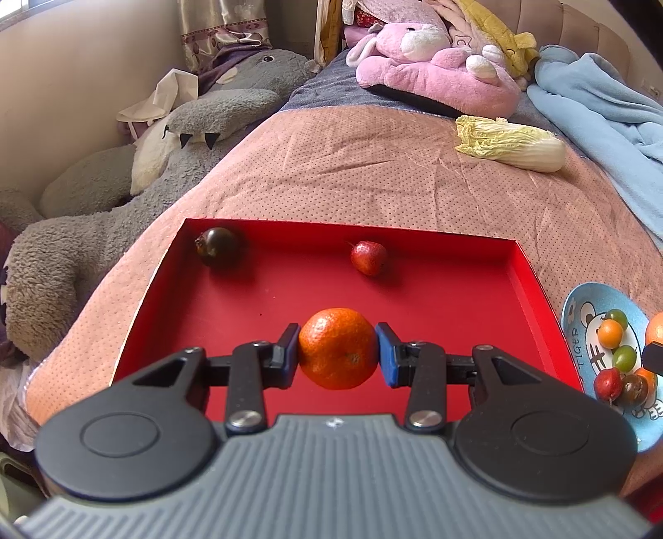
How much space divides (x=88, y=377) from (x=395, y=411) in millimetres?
246

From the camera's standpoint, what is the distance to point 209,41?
1109 millimetres

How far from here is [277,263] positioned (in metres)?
0.28

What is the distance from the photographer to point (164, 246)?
298 mm

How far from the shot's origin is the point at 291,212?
324 mm

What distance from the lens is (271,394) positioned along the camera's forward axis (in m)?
0.19

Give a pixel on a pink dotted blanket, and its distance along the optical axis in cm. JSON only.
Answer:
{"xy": [373, 174], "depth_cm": 39.1}

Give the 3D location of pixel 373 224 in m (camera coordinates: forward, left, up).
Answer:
(0.329, -0.041, 0.033)

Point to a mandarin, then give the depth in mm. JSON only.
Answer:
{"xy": [338, 347], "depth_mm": 126}

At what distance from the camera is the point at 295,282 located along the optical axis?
0.26 metres

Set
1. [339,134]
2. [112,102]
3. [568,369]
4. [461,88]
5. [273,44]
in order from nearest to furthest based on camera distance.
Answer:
[568,369], [339,134], [461,88], [112,102], [273,44]

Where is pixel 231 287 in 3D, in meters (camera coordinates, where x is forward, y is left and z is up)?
(0.253, 0.090, -0.027)

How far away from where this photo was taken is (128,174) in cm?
78.2

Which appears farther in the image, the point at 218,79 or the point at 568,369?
the point at 218,79

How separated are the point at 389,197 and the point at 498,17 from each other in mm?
1819

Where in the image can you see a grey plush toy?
(104, 207)

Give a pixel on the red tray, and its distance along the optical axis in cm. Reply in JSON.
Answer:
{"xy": [414, 299], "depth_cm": 26.1}

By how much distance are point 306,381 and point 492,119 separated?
57.3 centimetres

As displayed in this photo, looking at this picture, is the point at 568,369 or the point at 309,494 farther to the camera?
the point at 568,369

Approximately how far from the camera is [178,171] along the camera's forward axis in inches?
27.86

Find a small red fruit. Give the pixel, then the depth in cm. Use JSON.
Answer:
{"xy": [369, 258], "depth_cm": 26.0}

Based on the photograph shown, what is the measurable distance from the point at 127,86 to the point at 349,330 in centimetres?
135.5

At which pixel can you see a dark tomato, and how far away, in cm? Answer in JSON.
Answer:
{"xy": [220, 246], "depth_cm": 24.7}
